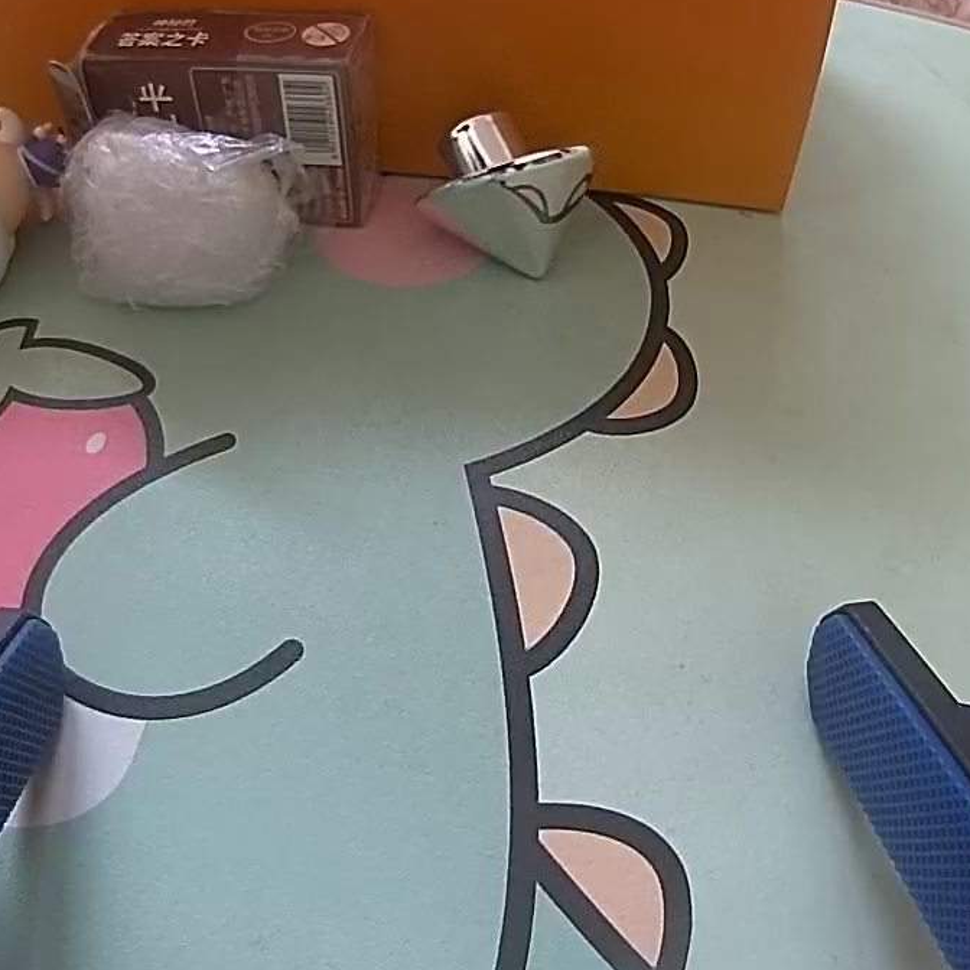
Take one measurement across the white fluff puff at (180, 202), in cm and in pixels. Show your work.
Real size: about 3.1 cm
Edge pixels: (180, 127), (180, 305)
Size in the image = 305 - 127 = 178 px
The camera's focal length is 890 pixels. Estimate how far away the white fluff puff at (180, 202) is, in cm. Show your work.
Depth = focal length * real size / size in the image = 890 * 3.1 / 178 = 15.5 cm
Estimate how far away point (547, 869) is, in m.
0.094
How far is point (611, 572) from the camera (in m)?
0.124
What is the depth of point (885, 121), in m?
0.211
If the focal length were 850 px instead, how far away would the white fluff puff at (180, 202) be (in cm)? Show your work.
Depth = focal length * real size / size in the image = 850 * 3.1 / 178 = 14.8 cm
